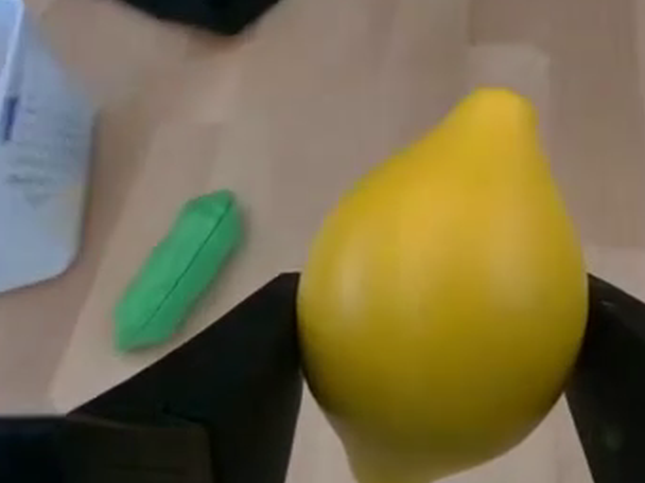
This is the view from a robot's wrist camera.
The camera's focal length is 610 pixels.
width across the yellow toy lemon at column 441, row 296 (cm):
4
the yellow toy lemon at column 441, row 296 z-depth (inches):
3
